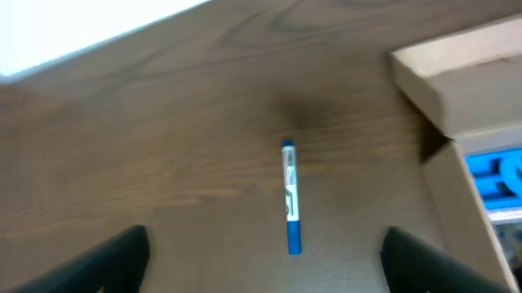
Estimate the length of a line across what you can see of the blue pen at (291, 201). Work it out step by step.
Real size: about 14.0 cm
Edges: (288, 140), (294, 254)
Size in pixels = sqrt((294 - 288)^2 + (254 - 140)^2) = 114 px
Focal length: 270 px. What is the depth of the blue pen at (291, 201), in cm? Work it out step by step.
Depth = focal length * real size / size in pixels = 270 * 14.0 / 114 = 33.2 cm
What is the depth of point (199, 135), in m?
0.401
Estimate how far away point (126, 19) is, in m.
0.487
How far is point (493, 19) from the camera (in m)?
0.327
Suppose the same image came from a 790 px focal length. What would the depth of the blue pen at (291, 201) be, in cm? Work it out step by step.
Depth = focal length * real size / size in pixels = 790 * 14.0 / 114 = 97.0 cm
